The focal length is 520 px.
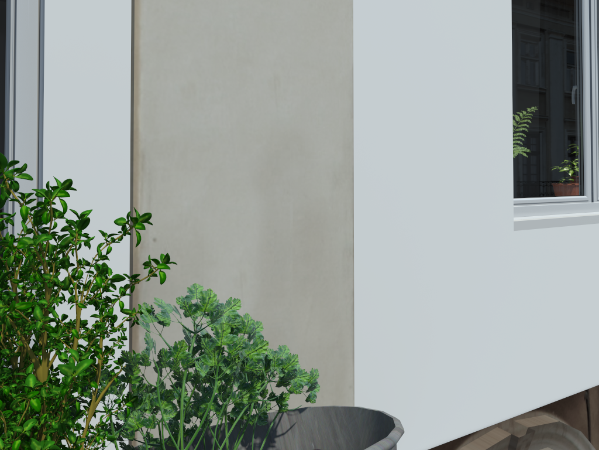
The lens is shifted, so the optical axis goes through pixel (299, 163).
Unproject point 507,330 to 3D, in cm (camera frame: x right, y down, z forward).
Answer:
(82, 66, 202)

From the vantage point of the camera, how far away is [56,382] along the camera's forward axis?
37 cm

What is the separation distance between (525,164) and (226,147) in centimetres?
156

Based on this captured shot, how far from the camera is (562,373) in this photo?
220cm

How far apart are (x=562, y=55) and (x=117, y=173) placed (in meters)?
2.16

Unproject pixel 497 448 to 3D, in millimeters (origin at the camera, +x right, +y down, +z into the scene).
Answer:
(727, 1045, 1891)

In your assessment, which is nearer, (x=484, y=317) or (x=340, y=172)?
(x=340, y=172)

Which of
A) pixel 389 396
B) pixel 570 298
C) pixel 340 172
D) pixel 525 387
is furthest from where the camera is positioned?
pixel 570 298

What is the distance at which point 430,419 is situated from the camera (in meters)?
1.80

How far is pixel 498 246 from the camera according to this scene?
6.58 ft

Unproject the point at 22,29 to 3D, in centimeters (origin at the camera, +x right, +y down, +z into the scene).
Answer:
(-69, -33, 128)

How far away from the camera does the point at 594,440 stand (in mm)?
2305

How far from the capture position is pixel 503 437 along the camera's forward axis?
6.24 feet

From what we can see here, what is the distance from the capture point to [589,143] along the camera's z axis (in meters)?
2.57

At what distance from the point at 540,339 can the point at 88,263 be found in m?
2.23

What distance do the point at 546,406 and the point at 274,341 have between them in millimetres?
1418

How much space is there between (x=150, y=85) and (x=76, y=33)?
22cm

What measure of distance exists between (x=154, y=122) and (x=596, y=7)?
2.44 metres

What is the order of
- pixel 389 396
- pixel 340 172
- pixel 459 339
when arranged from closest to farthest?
pixel 340 172, pixel 389 396, pixel 459 339

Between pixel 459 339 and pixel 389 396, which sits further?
pixel 459 339

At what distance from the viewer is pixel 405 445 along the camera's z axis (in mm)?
1739

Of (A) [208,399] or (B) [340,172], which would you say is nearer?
(A) [208,399]

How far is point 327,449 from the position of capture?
44cm
